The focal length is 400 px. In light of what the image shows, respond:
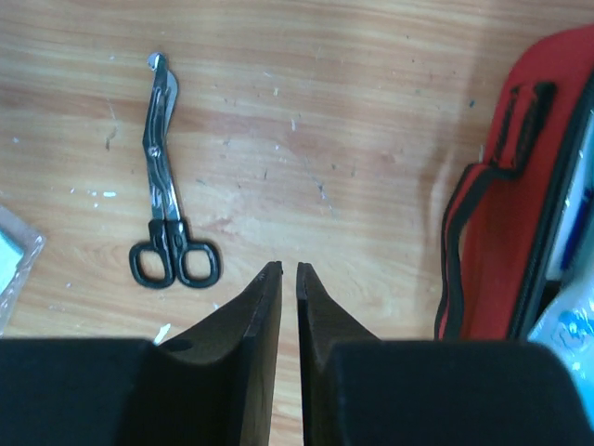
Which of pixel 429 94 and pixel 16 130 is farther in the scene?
pixel 16 130

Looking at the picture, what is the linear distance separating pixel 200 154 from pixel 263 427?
172mm

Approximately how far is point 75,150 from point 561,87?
10.35 inches

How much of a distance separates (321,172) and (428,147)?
6.2cm

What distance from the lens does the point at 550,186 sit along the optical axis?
135 mm

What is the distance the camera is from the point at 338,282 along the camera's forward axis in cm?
25.1

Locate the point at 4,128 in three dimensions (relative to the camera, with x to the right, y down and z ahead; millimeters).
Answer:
(-190, -61, 259)

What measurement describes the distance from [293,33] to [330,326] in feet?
0.59

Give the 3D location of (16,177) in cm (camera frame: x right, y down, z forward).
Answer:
(-18.8, -3.0, 26.8)

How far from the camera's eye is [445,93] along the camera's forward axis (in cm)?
21.2

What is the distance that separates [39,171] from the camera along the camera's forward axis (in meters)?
0.26

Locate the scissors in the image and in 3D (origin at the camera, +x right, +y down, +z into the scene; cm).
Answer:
(163, 186), at (-8.3, -2.3, 24.9)

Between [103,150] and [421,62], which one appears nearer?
[421,62]

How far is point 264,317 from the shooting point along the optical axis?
101 mm

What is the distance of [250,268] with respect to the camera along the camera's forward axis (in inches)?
10.17

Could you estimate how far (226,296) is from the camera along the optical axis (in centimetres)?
26.7

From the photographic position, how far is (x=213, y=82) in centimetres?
23.0
